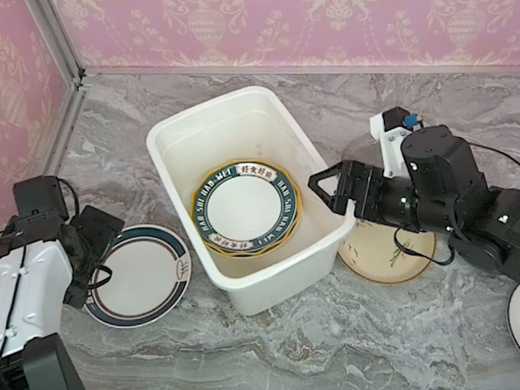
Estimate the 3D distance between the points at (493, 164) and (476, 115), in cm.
12.7
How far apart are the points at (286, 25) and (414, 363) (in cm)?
70.2
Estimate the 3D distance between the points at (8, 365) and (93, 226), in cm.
36.6
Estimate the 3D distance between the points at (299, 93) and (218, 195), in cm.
32.4
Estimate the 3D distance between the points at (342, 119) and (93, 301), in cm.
58.1
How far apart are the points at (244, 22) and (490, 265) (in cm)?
78.9
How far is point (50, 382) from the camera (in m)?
0.429
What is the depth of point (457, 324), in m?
0.879
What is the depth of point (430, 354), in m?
0.850
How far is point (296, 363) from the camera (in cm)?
84.1
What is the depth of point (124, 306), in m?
0.882
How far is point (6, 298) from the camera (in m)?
0.513
